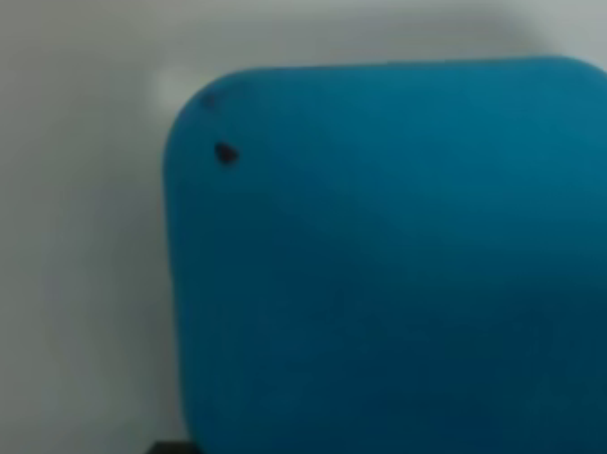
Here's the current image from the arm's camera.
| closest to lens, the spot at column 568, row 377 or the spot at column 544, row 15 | spot at column 568, row 377 |
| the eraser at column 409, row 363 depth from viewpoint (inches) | 5 |
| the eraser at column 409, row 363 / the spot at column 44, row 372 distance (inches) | 2 |
